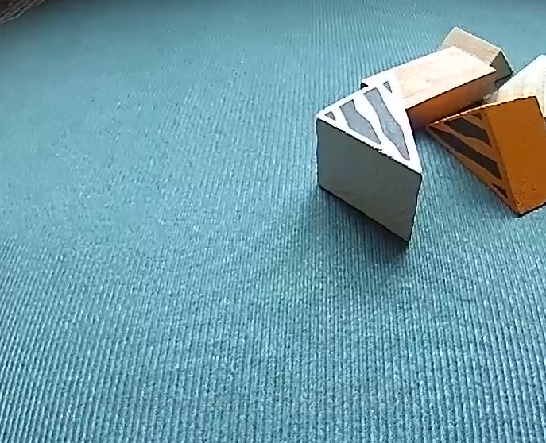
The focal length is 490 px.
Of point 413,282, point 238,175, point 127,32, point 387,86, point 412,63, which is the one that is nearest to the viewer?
point 413,282

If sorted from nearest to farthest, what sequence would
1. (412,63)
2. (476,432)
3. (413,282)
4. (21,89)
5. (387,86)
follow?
(476,432) < (413,282) < (387,86) < (412,63) < (21,89)

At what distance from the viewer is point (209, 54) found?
264mm

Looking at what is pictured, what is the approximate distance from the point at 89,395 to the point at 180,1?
30.2cm

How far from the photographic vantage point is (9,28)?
380 mm

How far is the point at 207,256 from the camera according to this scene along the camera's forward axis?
0.157m

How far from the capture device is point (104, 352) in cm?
13.6

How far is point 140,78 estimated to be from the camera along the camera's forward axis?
0.255 m

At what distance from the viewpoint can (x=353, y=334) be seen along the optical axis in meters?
0.131

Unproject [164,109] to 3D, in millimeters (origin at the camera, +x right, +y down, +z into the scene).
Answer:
(-51, -55, 227)

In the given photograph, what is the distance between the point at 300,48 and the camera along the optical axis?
258 mm

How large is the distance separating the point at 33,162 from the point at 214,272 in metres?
0.122

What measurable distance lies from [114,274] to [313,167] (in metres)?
0.082

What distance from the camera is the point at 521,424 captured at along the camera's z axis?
0.107 meters

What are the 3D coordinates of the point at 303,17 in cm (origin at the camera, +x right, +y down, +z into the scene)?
(1.6, -13.2, 29.2)

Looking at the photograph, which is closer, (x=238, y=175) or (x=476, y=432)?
(x=476, y=432)

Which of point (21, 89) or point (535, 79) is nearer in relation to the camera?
point (535, 79)

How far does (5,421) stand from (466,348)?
13.8 centimetres

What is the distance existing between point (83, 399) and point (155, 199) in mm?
80

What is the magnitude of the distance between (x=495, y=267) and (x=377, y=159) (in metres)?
0.051

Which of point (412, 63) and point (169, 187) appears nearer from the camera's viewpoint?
point (169, 187)

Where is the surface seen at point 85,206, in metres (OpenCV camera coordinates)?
(-0.073, -0.009, 0.184)

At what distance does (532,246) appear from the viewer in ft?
0.488
